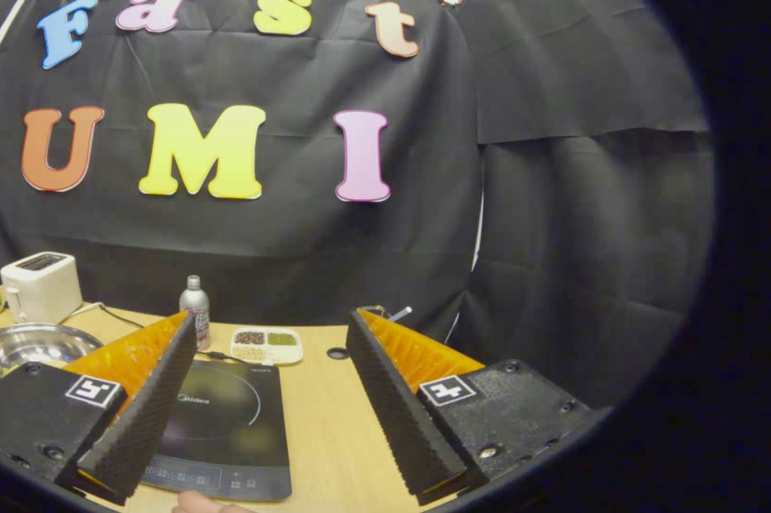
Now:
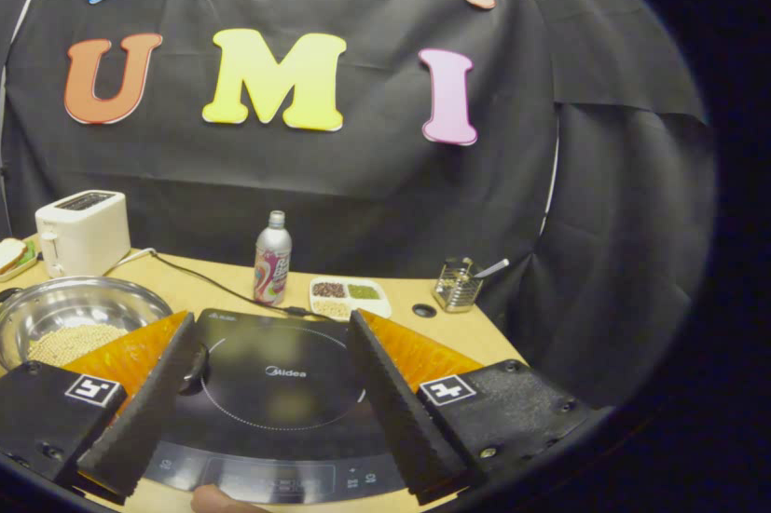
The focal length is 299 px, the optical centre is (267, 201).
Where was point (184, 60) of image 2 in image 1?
[122, 134]
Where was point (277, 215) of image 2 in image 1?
[193, 279]
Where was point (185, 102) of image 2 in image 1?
[125, 174]
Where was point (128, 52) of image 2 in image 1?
[75, 124]
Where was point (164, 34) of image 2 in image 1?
[106, 108]
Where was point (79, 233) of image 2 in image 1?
[37, 289]
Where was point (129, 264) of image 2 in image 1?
[80, 315]
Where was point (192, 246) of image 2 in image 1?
[134, 300]
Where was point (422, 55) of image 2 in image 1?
[337, 118]
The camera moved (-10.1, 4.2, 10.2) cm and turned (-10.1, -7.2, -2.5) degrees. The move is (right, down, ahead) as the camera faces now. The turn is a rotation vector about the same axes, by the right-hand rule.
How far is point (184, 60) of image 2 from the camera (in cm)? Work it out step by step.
In image 1: (122, 134)
Lens distortion: too large to triangulate
Estimated depth ≈ 70.8 cm
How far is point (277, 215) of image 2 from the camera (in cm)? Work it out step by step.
In image 1: (193, 279)
Lens distortion: too large to triangulate
Estimated depth ≈ 51.8 cm
